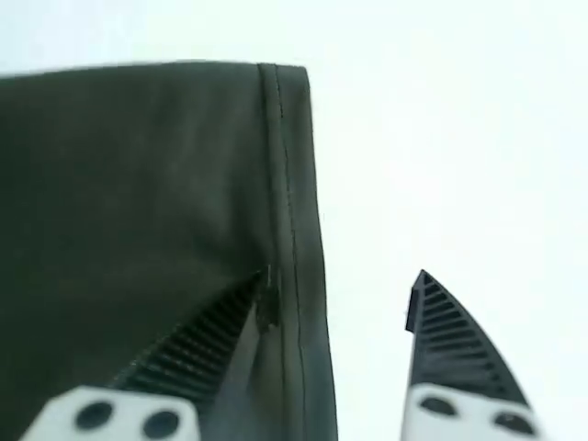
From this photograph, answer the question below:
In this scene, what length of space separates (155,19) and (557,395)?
10.10 inches

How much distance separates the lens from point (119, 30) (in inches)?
6.87

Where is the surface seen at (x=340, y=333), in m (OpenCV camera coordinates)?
(0.016, 0.049, 0.181)

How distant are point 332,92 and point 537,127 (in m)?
0.118

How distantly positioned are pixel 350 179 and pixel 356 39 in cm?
7.1

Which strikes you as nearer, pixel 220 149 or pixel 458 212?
pixel 220 149

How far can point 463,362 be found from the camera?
3.52 inches

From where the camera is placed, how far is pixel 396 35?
0.210m

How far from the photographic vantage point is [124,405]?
73 millimetres

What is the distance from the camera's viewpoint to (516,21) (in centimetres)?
23.4

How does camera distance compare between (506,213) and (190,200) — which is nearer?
(190,200)

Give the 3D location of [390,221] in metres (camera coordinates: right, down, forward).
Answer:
(0.041, 0.000, 0.194)

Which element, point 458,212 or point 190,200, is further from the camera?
point 458,212

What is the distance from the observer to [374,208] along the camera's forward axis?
0.634ft

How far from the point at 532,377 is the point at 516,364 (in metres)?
0.011

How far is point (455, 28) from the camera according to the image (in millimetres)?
220

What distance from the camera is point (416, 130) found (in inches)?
8.11

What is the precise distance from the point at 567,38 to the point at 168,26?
0.224 m

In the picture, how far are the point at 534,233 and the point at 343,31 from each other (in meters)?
0.141

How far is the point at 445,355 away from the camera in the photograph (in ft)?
0.301

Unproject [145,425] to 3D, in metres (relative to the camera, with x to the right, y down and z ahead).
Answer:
(-0.027, 0.035, 0.071)
